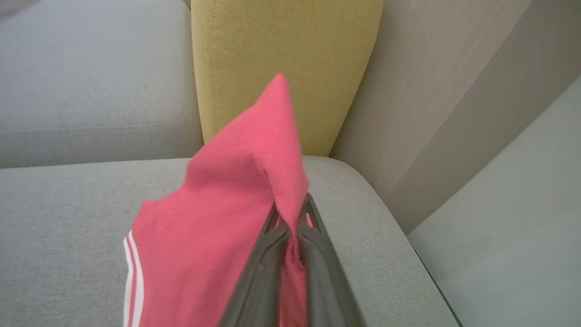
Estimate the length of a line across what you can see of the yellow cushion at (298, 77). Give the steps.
Actual size ≈ 30.1 cm
Endpoints: (195, 77), (361, 77)
Size in pixels = 361 - 195 = 166 px
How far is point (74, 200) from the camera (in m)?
0.260
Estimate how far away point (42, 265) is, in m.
0.202
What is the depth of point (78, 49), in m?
0.515
